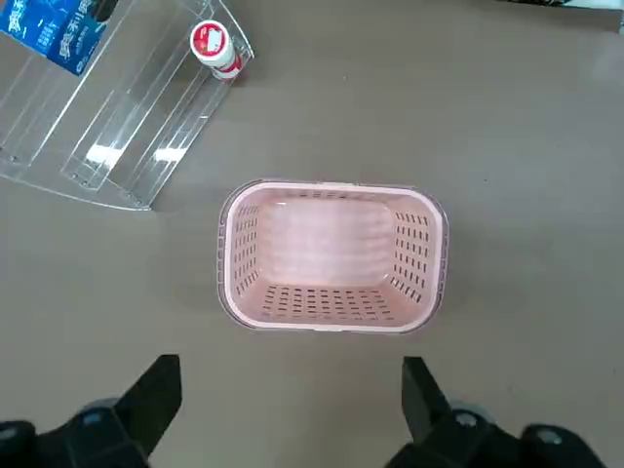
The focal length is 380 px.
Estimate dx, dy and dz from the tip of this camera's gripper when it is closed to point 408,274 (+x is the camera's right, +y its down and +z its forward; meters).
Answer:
(0.156, 0.004, 0.436)

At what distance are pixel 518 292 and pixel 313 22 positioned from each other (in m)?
0.595

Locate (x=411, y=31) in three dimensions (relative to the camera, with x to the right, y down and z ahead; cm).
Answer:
(16.5, -34.9, 63.0)

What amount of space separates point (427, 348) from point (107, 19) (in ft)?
2.260

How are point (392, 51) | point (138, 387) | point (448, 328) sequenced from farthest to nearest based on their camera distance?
point (448, 328) → point (392, 51) → point (138, 387)

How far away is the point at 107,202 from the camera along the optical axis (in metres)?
0.644

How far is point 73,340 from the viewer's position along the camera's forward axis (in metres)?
0.675

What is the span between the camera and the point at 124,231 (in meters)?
0.656

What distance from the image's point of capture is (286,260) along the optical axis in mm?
666

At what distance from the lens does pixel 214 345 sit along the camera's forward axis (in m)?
0.685

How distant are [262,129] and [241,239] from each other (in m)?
0.211

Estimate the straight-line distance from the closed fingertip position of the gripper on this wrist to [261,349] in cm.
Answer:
55.9

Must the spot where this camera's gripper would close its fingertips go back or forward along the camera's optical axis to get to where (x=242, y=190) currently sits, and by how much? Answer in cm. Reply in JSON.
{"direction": "forward", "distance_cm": 32.7}

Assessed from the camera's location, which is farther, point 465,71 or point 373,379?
point 373,379

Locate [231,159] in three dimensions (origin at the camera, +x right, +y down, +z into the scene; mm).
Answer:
(-141, -137, 648)

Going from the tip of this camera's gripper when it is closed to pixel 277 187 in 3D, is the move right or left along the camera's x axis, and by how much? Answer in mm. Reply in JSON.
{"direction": "left", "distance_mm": 38}

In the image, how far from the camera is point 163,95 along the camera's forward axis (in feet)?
2.048

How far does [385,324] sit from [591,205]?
465 millimetres

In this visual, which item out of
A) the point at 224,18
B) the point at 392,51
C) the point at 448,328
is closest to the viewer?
the point at 224,18

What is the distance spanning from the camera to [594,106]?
654 millimetres

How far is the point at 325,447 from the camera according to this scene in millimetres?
713

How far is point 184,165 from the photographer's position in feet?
2.121

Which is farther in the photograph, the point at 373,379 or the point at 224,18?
the point at 373,379

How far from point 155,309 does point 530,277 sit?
2.239 feet

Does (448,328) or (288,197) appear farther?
(448,328)

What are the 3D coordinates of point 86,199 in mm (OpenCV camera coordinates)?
(-365, -64, 603)

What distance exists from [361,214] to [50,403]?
662 mm
